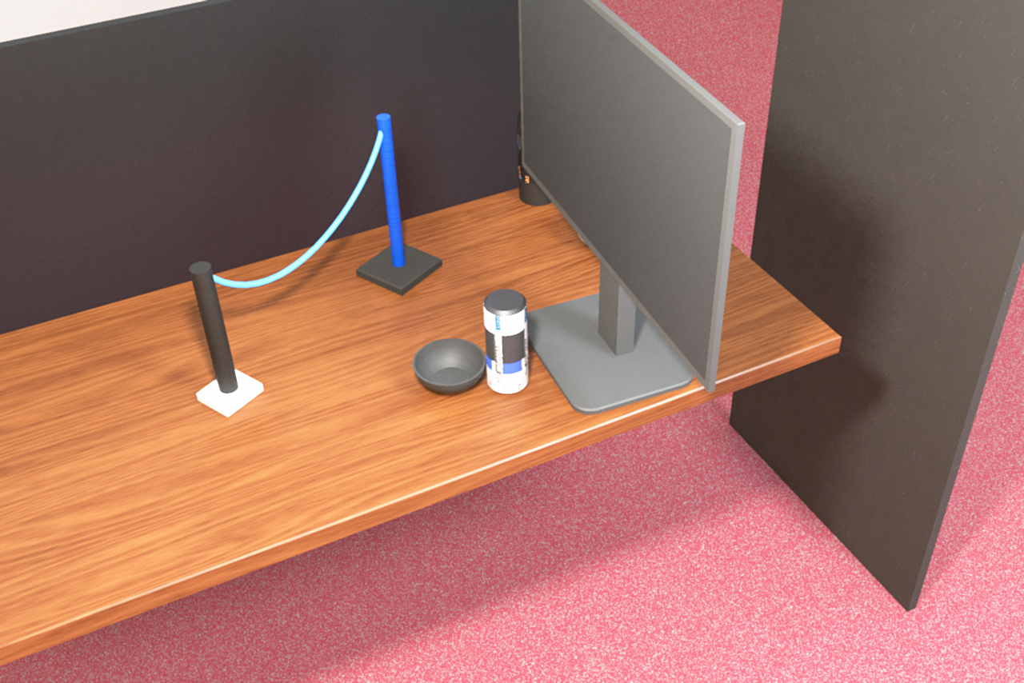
[request] Find the depth of the surface at column 641, row 338.
a. 0.8 meters
b. 1.5 meters
[reply] b
[request] Find the depth of the monitor at column 628, row 204.
a. 1.3 meters
b. 0.6 meters
c. 0.9 meters
[reply] a
[request] Find the depth of the bowl at column 449, row 365.
a. 2.7 meters
b. 0.9 meters
c. 1.5 meters
[reply] c
